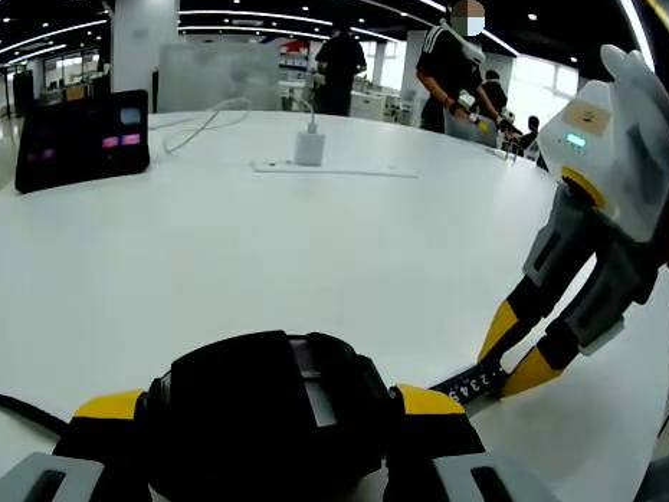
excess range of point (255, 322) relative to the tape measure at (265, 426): 13 cm
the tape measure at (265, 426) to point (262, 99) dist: 114 cm
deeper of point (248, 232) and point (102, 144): point (102, 144)
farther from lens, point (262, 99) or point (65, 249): point (262, 99)
